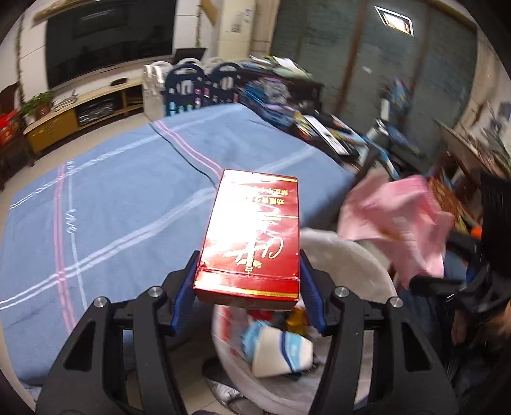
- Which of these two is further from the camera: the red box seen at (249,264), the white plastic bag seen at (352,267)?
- My answer is the white plastic bag.
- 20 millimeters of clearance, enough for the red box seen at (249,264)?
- no
